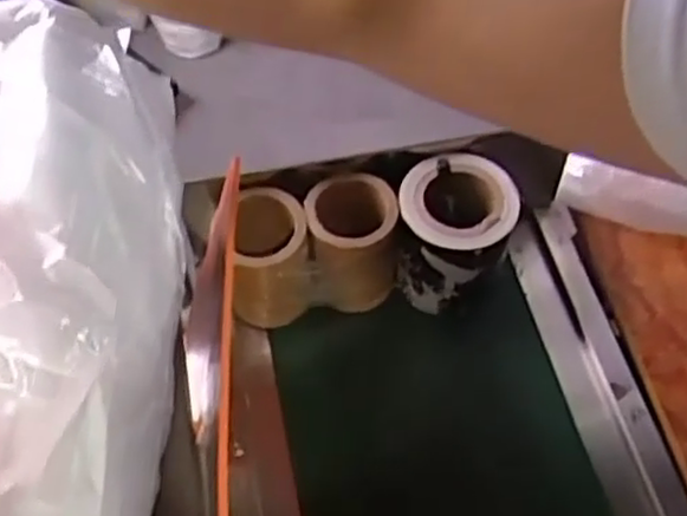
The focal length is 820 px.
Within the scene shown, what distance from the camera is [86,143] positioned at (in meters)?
0.52

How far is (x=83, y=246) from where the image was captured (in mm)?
476

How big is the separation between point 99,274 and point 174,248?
6.8 cm

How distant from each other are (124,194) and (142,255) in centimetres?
4.6

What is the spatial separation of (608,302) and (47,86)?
65.3 centimetres

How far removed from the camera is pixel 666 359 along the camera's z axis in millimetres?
893

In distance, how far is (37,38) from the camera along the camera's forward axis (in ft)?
1.75

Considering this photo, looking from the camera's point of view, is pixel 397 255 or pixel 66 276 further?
pixel 397 255

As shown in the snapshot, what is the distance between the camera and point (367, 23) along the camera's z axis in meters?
0.31

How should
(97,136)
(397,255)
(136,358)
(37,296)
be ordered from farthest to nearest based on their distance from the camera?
(397,255), (97,136), (136,358), (37,296)

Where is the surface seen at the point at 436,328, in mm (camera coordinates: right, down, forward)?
(107, 81, 940)

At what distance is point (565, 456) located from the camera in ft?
3.05

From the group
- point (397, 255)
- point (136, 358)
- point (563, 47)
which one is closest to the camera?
point (563, 47)

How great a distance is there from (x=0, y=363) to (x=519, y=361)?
2.172ft

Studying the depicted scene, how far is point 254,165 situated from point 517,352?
0.38m

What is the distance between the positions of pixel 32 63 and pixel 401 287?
51.5cm

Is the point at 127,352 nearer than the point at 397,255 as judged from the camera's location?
Yes

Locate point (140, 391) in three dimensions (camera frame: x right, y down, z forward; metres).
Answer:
(-0.110, 0.072, 0.446)

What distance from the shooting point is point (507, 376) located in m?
0.94

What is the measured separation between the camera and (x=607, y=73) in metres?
0.30

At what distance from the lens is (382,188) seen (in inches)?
34.34

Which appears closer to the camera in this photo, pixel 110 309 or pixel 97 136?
pixel 110 309

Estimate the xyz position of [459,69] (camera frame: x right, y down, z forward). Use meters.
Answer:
(0.045, -0.073, 0.315)
